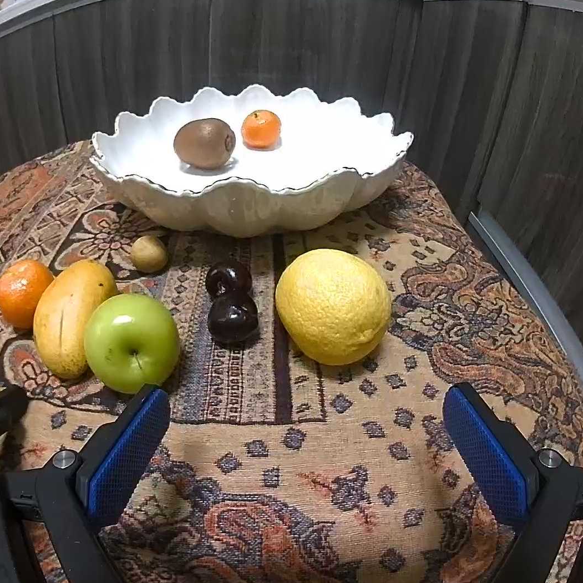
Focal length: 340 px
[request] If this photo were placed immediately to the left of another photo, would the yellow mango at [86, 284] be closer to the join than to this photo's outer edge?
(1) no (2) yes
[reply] (1) no
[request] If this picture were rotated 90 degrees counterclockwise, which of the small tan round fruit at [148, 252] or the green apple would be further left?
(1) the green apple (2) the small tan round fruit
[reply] (2) the small tan round fruit
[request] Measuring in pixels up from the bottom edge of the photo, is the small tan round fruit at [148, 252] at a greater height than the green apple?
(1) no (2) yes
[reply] (2) yes
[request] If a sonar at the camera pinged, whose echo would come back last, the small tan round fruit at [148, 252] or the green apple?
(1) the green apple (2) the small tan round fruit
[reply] (2) the small tan round fruit
